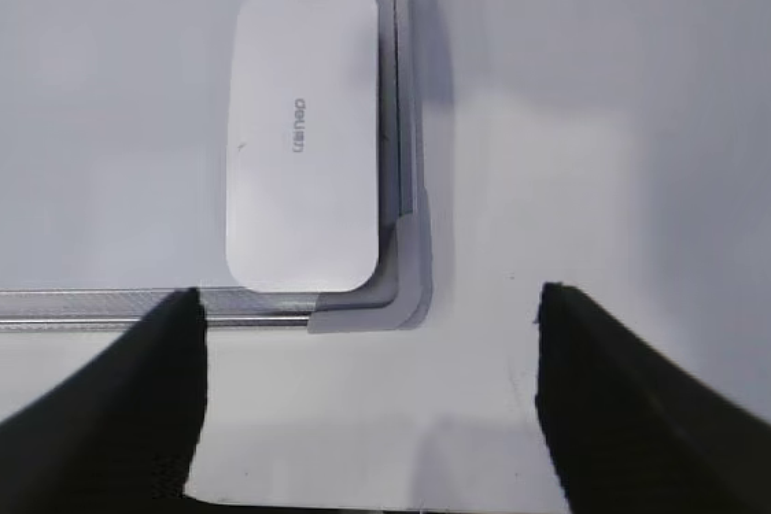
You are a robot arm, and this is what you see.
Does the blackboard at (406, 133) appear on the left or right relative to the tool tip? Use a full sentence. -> The blackboard at (406, 133) lies to the gripper's right.
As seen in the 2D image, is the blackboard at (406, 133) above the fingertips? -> Yes.
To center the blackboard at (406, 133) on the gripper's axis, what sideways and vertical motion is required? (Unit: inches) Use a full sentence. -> To center the blackboard at (406, 133) on the tool axis, the gripper moves 0.8 in to the right and 1.1 in down.
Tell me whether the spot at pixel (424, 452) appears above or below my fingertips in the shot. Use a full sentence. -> The spot at pixel (424, 452) appears below the fingertips in the shot.
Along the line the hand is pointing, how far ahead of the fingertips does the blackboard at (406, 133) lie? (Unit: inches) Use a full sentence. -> Along the gripper's pointing direction, the blackboard at (406, 133) lies ahead of the fingertips by 7.1 in.
